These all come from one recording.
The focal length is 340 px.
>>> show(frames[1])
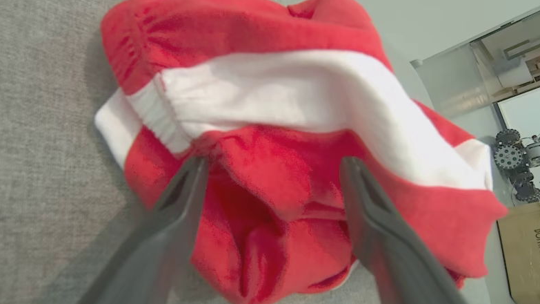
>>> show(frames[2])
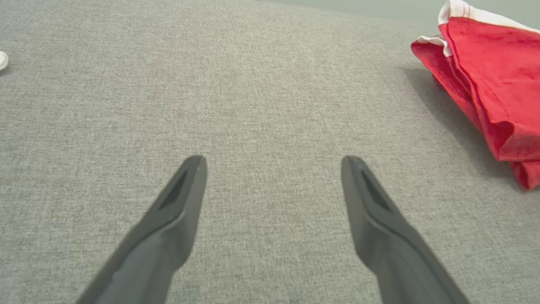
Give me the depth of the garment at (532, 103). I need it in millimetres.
Around 233 millimeters.
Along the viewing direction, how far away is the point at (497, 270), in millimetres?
Around 181 millimeters.
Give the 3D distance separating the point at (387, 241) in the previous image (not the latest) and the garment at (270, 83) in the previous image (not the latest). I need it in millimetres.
Around 50 millimeters.
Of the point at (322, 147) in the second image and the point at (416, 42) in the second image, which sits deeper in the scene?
The point at (416, 42) in the second image.
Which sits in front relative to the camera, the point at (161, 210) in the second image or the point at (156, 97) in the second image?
The point at (161, 210) in the second image.
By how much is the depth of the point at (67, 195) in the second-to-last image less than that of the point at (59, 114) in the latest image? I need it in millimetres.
85 millimeters.
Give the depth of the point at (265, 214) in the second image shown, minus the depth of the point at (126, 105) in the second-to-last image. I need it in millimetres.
60 millimeters.
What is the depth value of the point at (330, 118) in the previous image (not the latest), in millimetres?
Around 93 millimeters.
